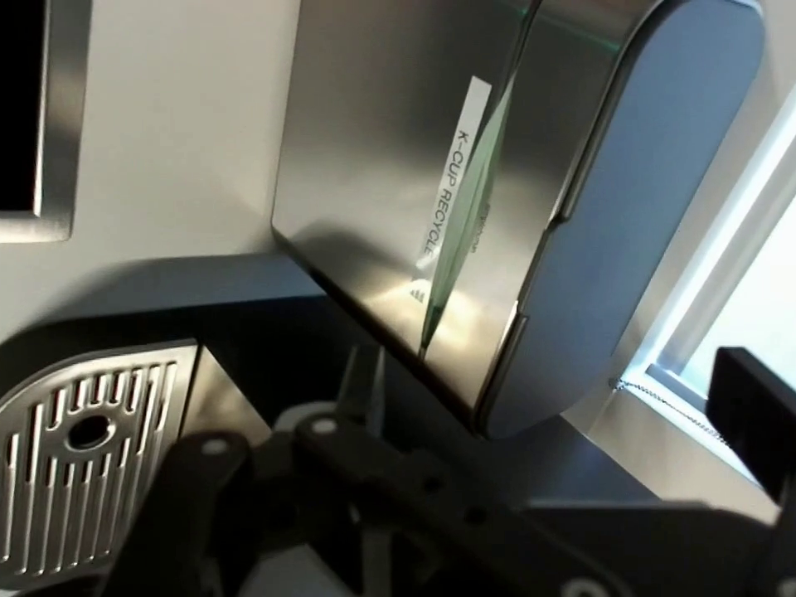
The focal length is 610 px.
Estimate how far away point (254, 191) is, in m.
0.413
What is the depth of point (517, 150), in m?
0.269
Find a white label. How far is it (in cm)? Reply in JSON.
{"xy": [475, 104], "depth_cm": 28.2}
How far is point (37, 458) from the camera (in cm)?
37.0
